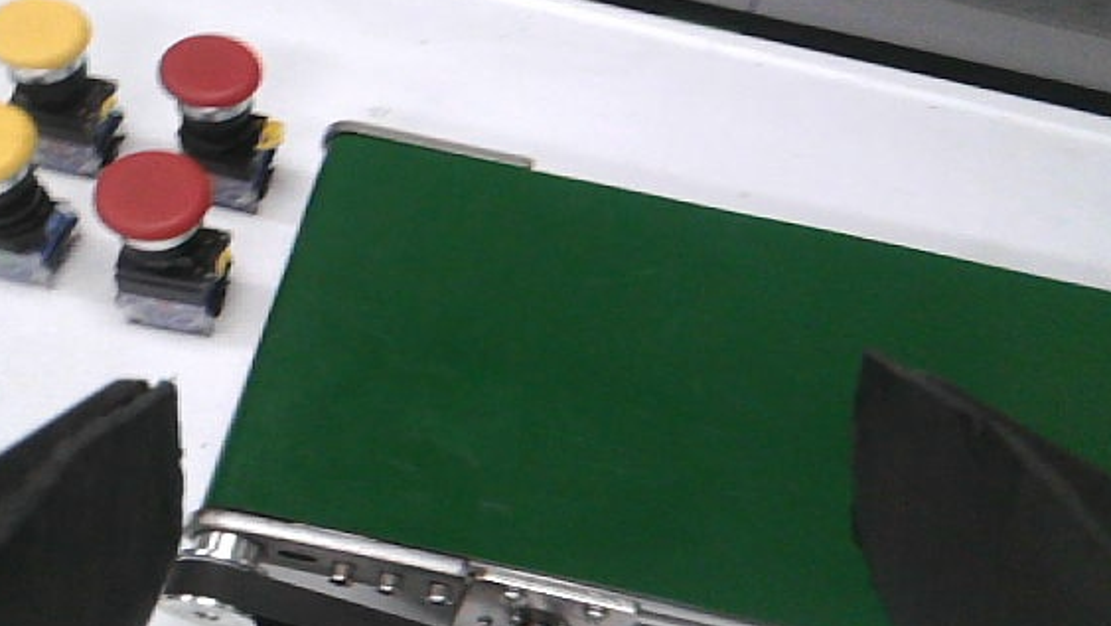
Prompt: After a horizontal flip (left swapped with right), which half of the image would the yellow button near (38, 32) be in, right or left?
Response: right

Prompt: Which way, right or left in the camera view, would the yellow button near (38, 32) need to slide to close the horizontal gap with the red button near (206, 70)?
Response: right

